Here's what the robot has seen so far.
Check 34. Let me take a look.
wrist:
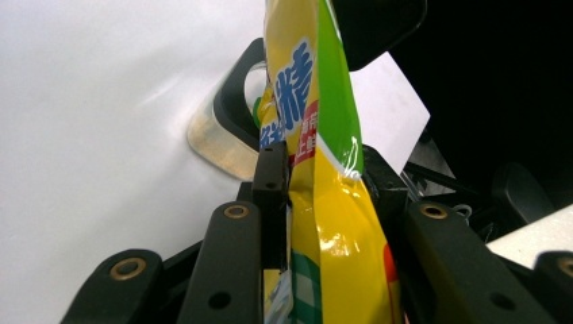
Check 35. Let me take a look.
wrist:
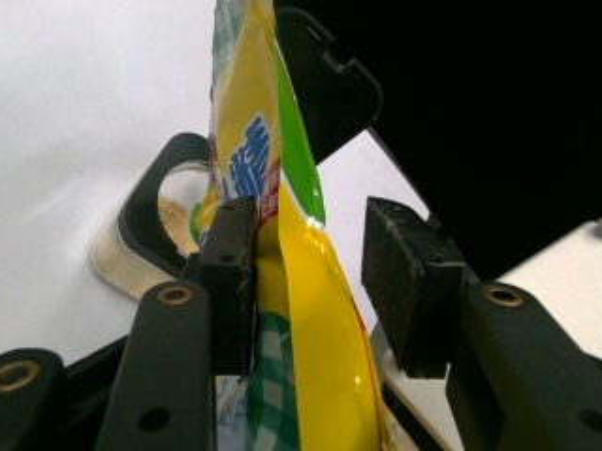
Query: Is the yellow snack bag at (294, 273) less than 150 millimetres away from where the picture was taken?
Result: Yes.
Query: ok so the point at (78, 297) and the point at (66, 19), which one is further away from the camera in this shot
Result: The point at (66, 19).
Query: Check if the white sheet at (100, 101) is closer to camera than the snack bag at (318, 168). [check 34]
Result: No.
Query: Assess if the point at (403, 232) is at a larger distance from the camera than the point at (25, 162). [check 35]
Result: No.
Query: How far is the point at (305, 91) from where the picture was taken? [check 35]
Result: 205 millimetres.
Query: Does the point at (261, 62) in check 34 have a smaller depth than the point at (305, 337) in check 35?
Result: No.
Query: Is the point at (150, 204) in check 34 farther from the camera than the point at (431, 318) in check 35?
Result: Yes.
